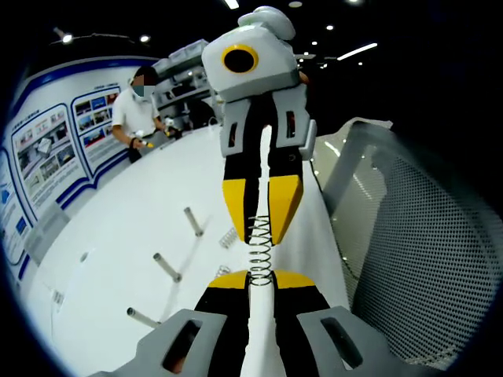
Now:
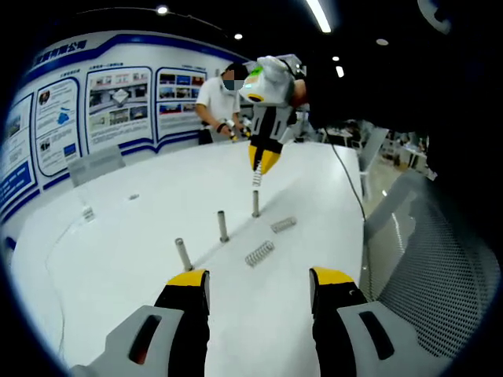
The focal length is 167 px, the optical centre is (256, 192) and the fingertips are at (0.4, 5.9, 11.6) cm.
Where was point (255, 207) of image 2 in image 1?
[194, 226]
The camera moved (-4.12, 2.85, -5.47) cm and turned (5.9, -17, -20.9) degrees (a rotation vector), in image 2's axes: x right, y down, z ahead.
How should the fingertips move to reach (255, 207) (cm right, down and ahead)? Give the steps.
In image 1: (194, 226)
Lens distortion: too large to triangulate
Depth by eye ≈ 34.4 cm
Right of the camera = (x - centre x) · depth / focal length = (255 - 256) · 34.4 / 167 = -0.2 cm
Down from the camera = (y - centre y) · depth / focal length = (207 - 192) · 34.4 / 167 = 3.1 cm
Offset = (right, down, depth) - fingertips = (-0.2, 3.1, 34.4) - (0.4, 5.9, 11.6) = (-0.6, -2.8, 22.8) cm
Is that point where the fingertips would close? no
